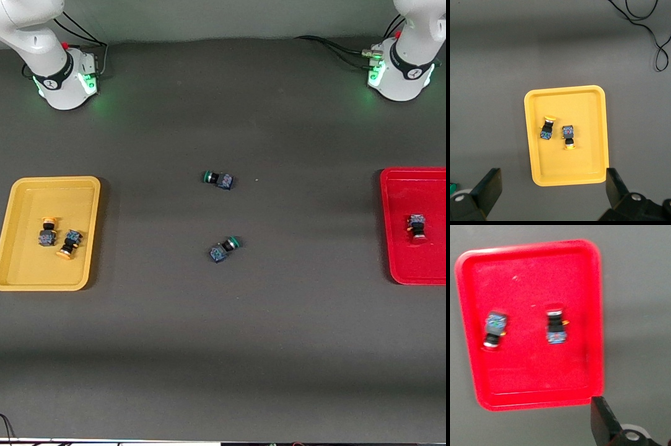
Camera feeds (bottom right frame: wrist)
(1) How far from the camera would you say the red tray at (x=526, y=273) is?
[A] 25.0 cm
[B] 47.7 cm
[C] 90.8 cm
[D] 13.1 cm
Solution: B
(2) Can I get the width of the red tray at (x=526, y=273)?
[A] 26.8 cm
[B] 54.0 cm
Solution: A
